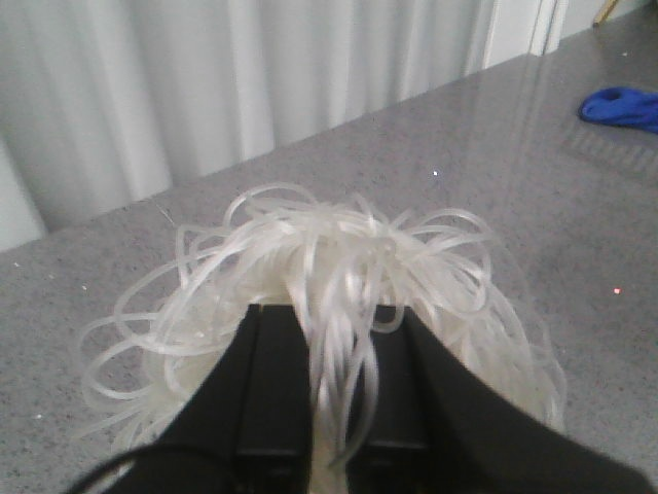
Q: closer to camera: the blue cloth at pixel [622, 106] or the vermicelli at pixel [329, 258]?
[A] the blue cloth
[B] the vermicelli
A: B
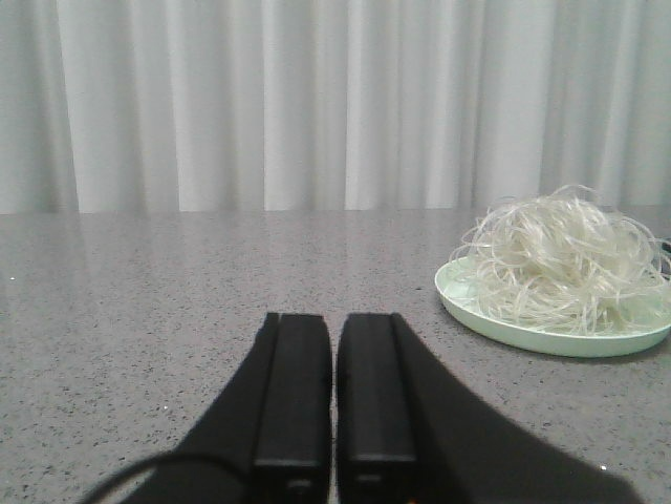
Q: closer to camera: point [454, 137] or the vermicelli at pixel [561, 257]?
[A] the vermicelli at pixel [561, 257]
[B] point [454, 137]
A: A
